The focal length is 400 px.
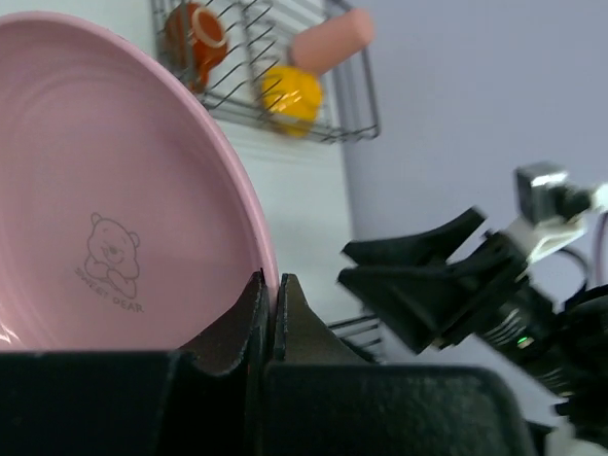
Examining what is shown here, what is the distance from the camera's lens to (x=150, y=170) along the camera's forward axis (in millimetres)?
153

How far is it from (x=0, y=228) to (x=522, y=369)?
362mm

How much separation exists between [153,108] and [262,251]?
66 mm

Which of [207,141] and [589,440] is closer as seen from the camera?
[207,141]

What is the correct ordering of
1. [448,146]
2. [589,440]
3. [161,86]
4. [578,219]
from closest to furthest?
[161,86] < [578,219] < [589,440] < [448,146]

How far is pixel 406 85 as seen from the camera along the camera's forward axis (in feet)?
2.623

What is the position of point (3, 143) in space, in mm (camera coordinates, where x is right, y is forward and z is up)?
(-131, 171, 37)

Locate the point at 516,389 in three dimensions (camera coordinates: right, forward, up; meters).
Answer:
(0.347, 0.654, -0.263)

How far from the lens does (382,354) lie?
0.821 m

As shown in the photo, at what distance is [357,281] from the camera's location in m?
0.297

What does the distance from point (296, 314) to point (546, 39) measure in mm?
741

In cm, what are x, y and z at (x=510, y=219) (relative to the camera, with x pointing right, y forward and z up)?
(34.0, 66.8, 1.3)

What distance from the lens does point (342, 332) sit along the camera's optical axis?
737 mm

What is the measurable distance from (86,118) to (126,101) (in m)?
0.021

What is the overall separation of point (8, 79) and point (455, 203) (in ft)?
2.275

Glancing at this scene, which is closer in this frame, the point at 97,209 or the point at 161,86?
the point at 161,86

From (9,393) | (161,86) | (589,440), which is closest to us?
(9,393)

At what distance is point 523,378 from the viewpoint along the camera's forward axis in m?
0.652

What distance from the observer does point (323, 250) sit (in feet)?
2.418

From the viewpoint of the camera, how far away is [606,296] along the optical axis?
288mm

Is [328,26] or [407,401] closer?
[407,401]

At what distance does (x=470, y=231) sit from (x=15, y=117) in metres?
0.318

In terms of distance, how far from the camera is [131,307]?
17.5cm
